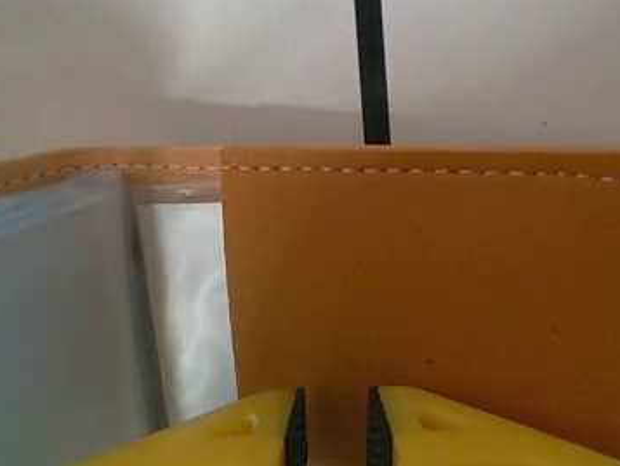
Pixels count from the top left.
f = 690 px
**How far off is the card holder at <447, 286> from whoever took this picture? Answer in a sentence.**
Measured from the camera, the card holder at <447, 286> is 8.9 centimeters away.

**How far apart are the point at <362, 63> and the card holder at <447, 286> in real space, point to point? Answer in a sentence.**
The point at <362, 63> and the card holder at <447, 286> sit about 3.2 centimeters from each other.

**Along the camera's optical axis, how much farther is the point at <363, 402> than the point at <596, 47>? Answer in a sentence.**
The depth gap between the point at <596, 47> and the farther point at <363, 402> is 2.3 centimeters.

